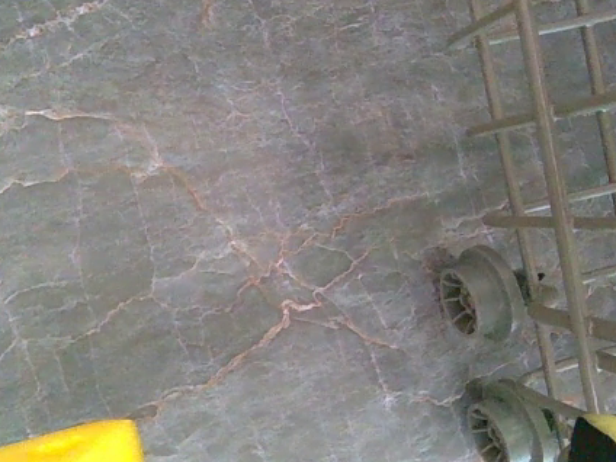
[request] Determine the distance from pixel (432, 89) to pixel (84, 243). Measure in cm. A rough figure will do.
[reply] 14
[request] How distant is pixel (416, 199) from pixel (331, 125) (cm)? A rough figure will do.
[reply] 4
[request] What's the distance between pixel (79, 220) and pixel (520, 355) (cm)? A rough figure will do.
[reply] 18
[request] camera distance: pixel (84, 243) less than pixel (432, 89)? (Y/N)
[reply] Y
[request] Estimate the distance between the camera and pixel (416, 199). Measure in cm. A rough figure will do.
[reply] 22
[request] Estimate the distance between the camera and pixel (520, 355). Measure in cm. A rough figure will do.
[reply] 23
[request] So how far away from us is pixel (602, 32) in this picture (cm)? A rough figure will do.
[reply] 24
